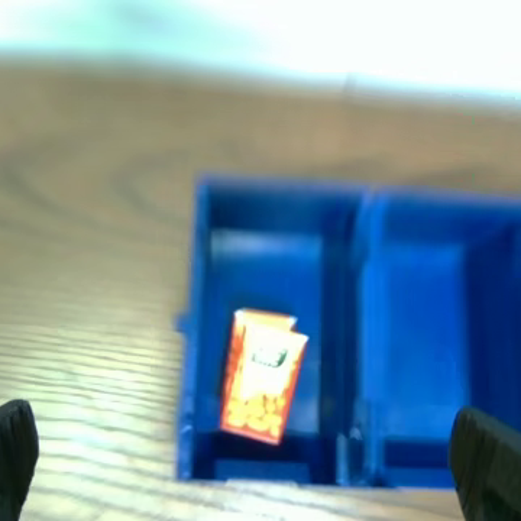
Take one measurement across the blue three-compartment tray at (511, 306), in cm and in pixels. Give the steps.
Physical size ~ 17.2 cm
Opposite edges: (439, 486), (453, 193)
Size in the image = sqrt((453 - 439)**2 + (486 - 193)**2) = 293 px
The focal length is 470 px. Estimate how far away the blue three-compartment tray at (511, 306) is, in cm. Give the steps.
Depth = focal length * physical size / size in the image = 470 * 17.2 / 293 = 27.6 cm
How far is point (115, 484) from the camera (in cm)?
29.3
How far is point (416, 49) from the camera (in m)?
0.312
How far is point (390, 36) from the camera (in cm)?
30.1
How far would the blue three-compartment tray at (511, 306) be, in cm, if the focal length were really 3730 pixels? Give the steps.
Depth = focal length * physical size / size in the image = 3730 * 17.2 / 293 = 219.0 cm
